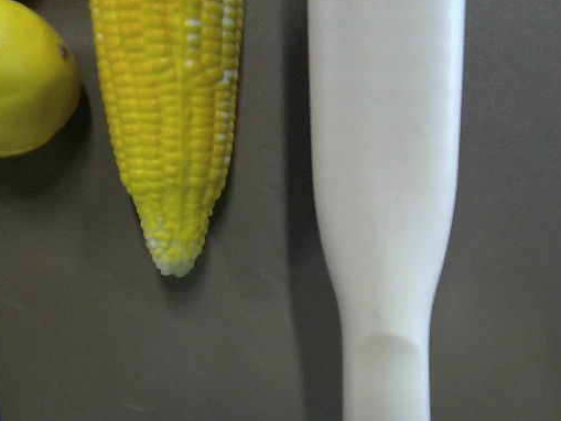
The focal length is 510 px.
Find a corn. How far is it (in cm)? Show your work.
Position in the image: (166, 21)
Opposite edges: (108, 121), (234, 121)
Apparent size = 234 - 108 = 126 px
Physical size ≈ 4.2 cm
Distance = focal length × physical size / apparent size = 510 × 4.2 / 126 = 17.0 cm
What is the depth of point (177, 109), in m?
0.17
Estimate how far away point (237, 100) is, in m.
0.20
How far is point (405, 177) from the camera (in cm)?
11.7
